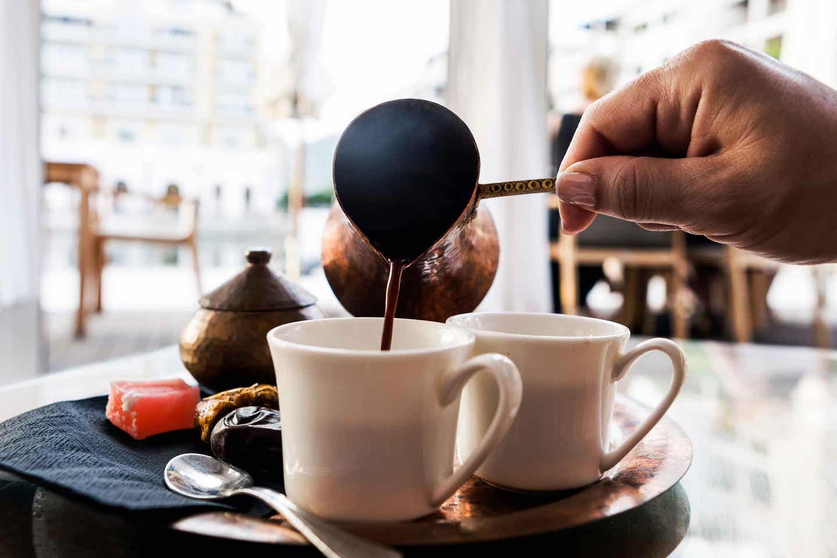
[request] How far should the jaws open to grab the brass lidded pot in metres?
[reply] 0.066
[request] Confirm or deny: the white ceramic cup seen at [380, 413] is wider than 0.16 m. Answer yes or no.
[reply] no
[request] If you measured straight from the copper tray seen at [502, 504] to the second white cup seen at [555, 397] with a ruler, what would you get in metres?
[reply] 0.043
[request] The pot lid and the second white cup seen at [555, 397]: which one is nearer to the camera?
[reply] second white cup
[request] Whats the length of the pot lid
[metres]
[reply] 0.057
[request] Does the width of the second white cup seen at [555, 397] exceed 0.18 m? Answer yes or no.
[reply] no
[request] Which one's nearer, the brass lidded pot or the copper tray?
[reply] copper tray
